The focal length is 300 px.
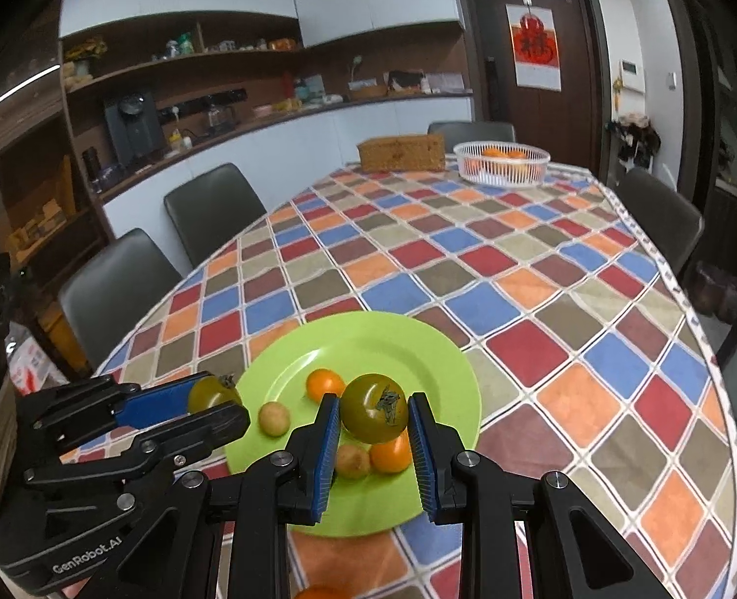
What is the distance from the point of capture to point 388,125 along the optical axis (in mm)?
1686

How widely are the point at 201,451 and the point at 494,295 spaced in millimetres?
329

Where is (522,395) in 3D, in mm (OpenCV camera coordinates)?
(132, 81, 226)

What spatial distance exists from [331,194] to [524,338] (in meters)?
0.624

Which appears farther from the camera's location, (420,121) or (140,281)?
(420,121)

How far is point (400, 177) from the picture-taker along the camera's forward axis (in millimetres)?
777

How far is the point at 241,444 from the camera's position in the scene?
0.213 metres

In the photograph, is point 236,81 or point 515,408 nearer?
point 515,408

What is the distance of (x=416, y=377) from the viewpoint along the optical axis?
0.256 meters

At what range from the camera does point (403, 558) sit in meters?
0.142

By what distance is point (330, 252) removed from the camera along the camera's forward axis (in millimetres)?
482

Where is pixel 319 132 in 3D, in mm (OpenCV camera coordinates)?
(-298, -1019, 1623)

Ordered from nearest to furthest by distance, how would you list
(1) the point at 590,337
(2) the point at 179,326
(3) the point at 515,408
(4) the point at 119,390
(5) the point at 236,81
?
(4) the point at 119,390 → (3) the point at 515,408 → (1) the point at 590,337 → (2) the point at 179,326 → (5) the point at 236,81

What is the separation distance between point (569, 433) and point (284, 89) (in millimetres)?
2476

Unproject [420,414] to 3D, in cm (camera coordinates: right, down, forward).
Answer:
(1.8, 4.0, 10.0)

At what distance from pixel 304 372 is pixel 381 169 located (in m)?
0.741

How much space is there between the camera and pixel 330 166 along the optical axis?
178.1cm

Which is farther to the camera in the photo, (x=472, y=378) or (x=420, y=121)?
(x=420, y=121)

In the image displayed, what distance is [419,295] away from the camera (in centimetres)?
35.7

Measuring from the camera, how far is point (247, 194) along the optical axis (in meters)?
1.089

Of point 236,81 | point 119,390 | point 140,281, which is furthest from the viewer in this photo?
point 236,81

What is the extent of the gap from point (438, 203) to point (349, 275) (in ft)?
0.962

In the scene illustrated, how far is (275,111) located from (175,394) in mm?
1982
